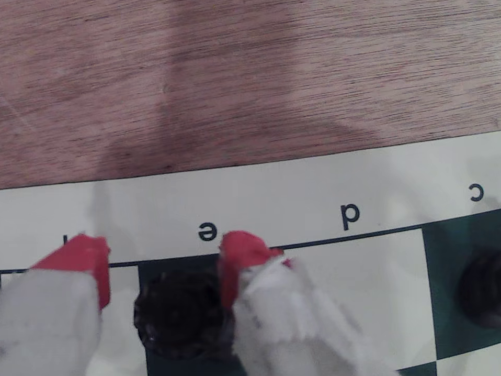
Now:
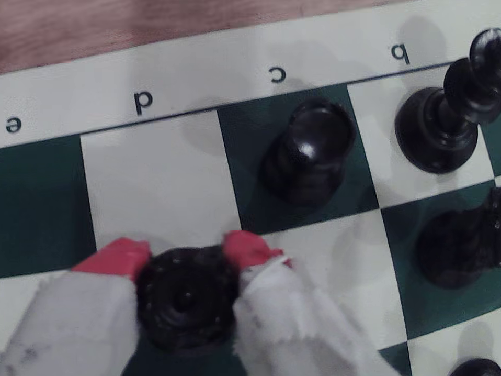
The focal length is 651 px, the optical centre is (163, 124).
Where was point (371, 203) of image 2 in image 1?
out of view
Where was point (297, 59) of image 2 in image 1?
[494, 177]
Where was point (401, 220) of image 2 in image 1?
out of view
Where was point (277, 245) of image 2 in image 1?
[462, 363]
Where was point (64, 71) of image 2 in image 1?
[263, 173]
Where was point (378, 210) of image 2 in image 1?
out of view
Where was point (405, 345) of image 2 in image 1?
out of view
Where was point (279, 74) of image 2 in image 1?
[478, 191]
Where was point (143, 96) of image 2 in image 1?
[348, 208]
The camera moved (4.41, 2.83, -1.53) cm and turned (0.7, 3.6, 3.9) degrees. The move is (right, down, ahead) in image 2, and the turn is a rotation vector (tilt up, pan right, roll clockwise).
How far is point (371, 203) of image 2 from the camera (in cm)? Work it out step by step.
Same point in image 1: out of view, so can't triangulate
Estimated depth: about 16.0 cm
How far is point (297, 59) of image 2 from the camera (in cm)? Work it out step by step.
Same point in image 1: (494, 177)
Lens distortion: too large to triangulate
Estimated depth: about 17.6 cm
